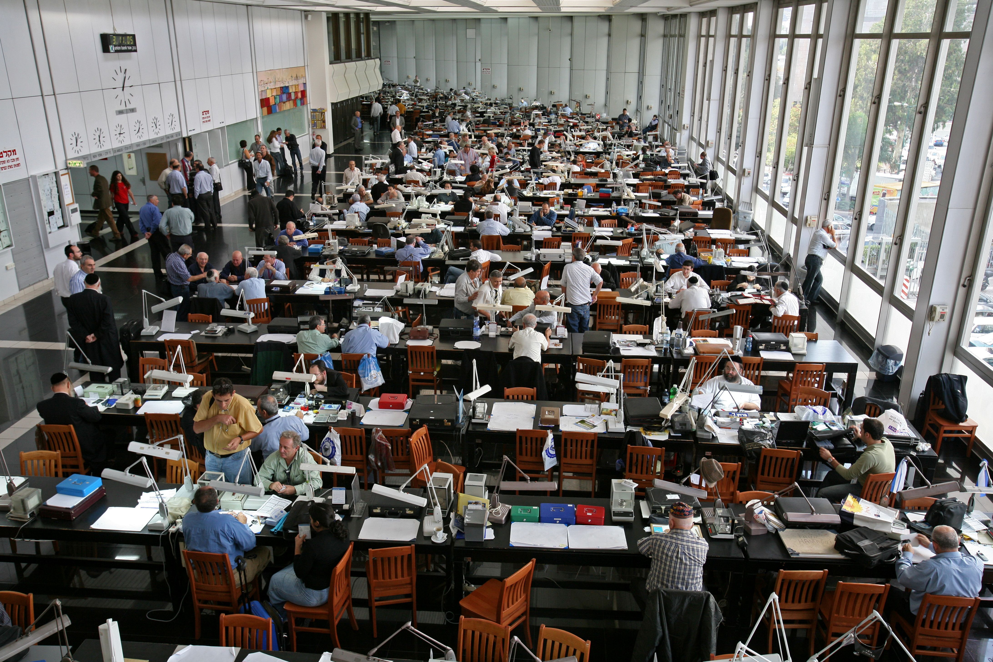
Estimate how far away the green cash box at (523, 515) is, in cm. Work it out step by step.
Opposite edges: (510, 513), (539, 514)
Real size ≈ 22.2 cm
Size in pixels = √((539 - 510)² + (514 - 513)²) = 29 px
Focal length ≈ 730 px
Depth = focal length · real size / size in pixels = 730 · 22.2 / 29 = 558.8 cm
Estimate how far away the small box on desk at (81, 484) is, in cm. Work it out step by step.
Opposite edges: (56, 492), (101, 479)
Real size ≈ 36.9 cm
Size in pixels = √((101 - 56)² + (492 - 479)²) = 47 px
Depth = focal length · real size / size in pixels = 730 · 36.9 / 47 = 573.1 cm
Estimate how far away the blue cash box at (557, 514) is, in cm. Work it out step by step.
Opposite edges: (539, 513), (575, 515)
Real size ≈ 27.4 cm
Size in pixels = √((575 - 539)² + (515 - 513)²) = 36 px
Depth = focal length · real size / size in pixels = 730 · 27.4 / 36 = 555.6 cm
